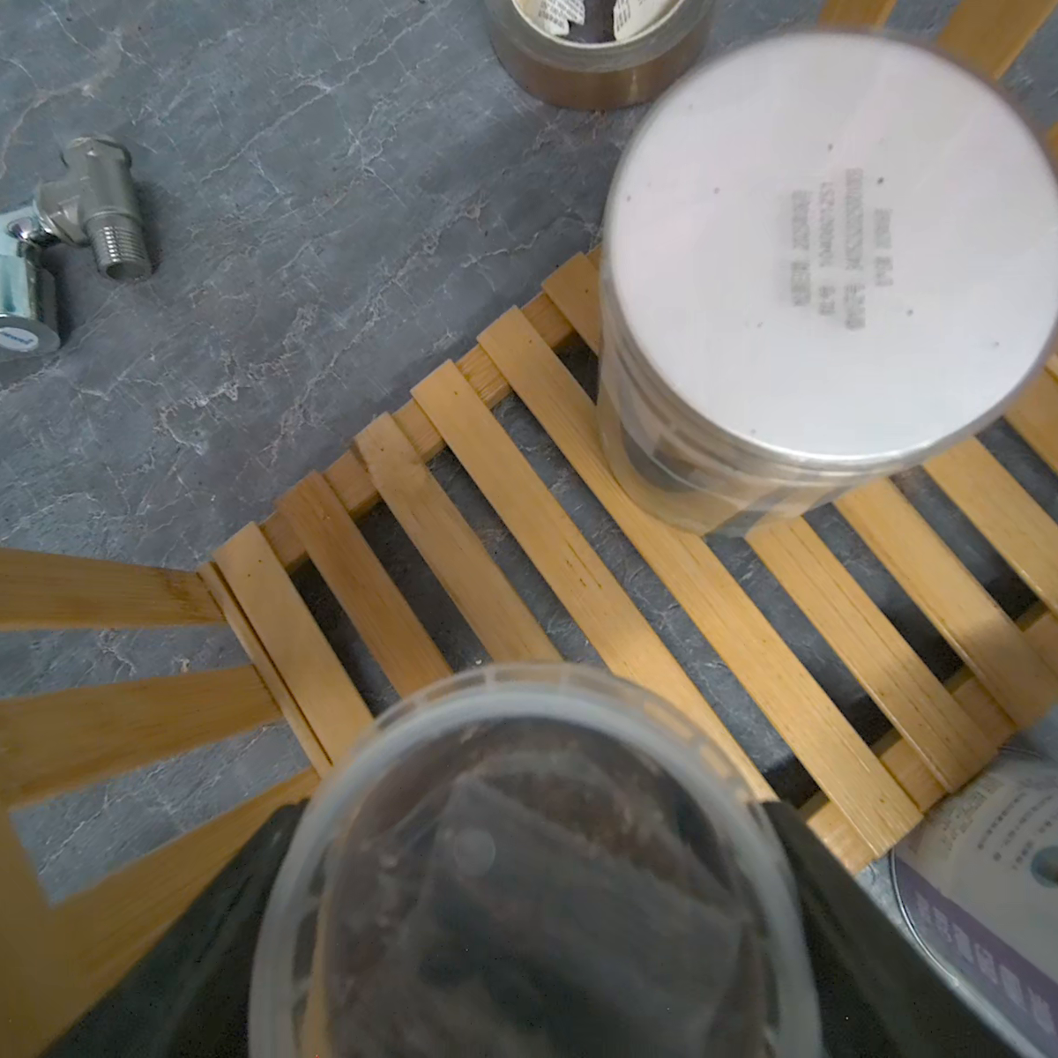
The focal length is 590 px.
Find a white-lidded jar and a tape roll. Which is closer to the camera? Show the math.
White-lidded jar: at (843, 240), depth ≈ 11.2 cm
Tape roll: at (572, 75), depth ≈ 24.1 cm
Depths: 11.2 < 24.1
Closer: white-lidded jar
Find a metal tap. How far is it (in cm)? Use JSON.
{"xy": [85, 211], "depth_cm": 24.4}
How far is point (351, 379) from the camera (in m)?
0.246
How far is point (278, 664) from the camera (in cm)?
21.2
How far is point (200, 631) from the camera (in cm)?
23.5
